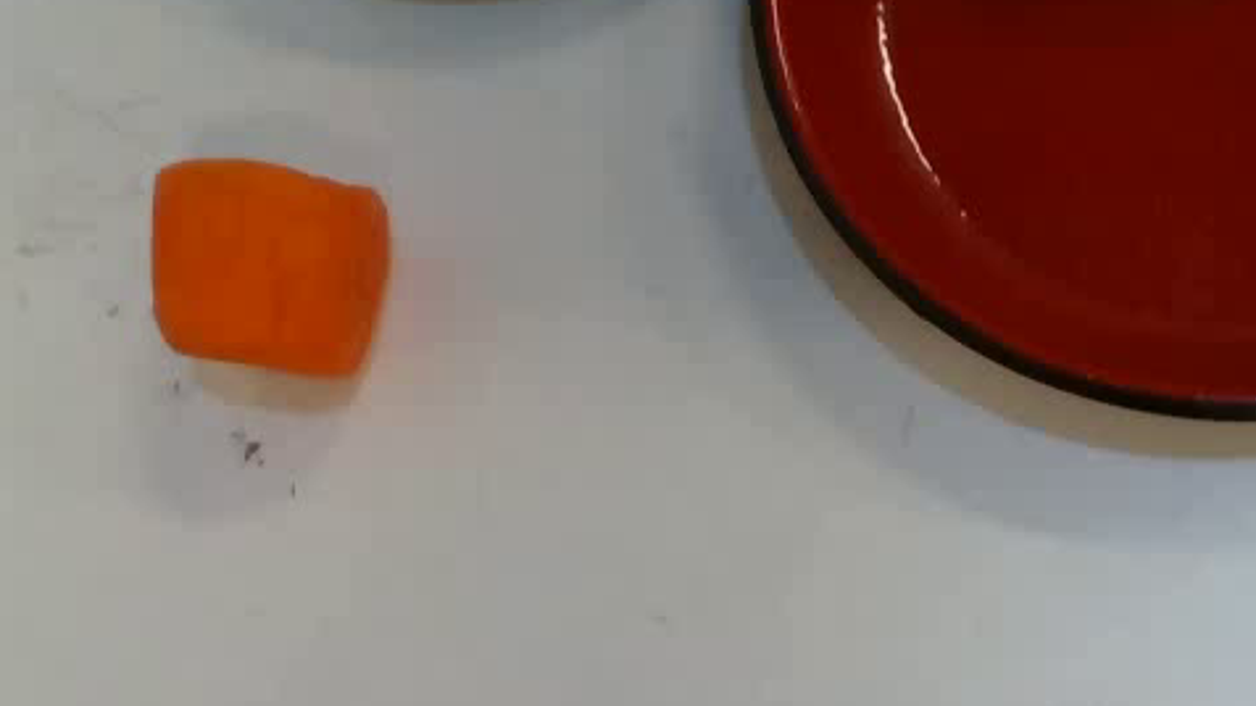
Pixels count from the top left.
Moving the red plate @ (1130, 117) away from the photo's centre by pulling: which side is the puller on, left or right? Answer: right
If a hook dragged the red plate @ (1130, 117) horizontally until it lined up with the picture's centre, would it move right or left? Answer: left
